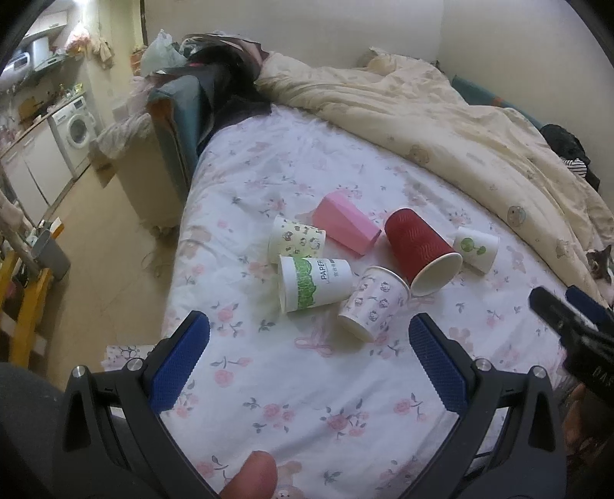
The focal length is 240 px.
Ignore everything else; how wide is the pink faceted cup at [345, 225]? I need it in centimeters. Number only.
5.9
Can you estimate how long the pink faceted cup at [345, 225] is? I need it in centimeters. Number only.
10.2
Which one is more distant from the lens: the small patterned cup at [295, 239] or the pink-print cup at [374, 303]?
small patterned cup
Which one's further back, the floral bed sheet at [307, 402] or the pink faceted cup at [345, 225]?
pink faceted cup
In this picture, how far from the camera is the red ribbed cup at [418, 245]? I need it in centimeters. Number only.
29.1
